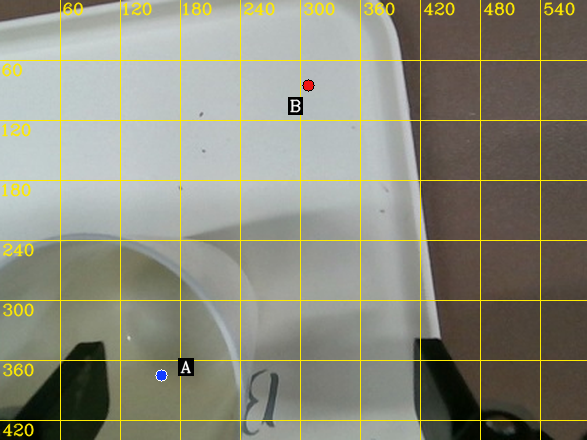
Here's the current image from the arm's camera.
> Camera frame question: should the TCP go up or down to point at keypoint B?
up
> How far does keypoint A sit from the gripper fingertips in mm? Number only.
58
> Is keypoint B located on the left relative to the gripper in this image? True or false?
False.
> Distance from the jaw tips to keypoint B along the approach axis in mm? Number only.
47
